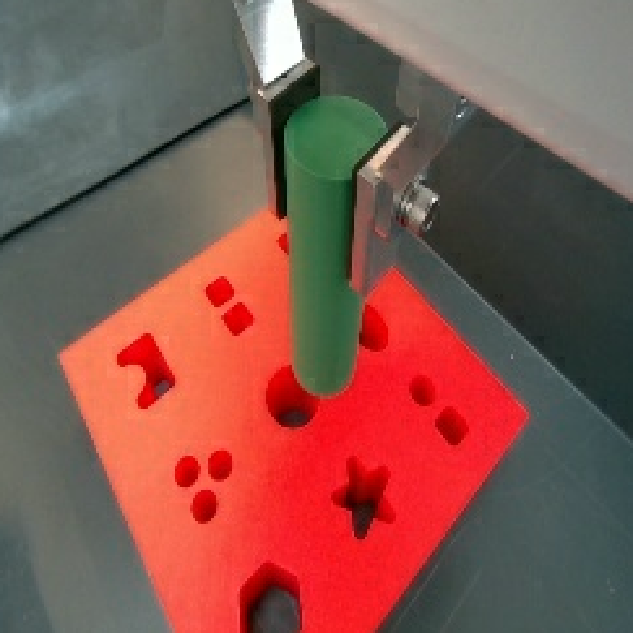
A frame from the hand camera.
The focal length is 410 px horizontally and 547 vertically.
By what amount is the surface at 217,412 deeper than the surface at 595,102?
19.8 centimetres
What is the depth value of the surface at 389,248?
12.6 centimetres
The surface at 42,45 — depth?
38.9 centimetres
Please report the distance between the lens and the surface at 548,139.
6.9 centimetres
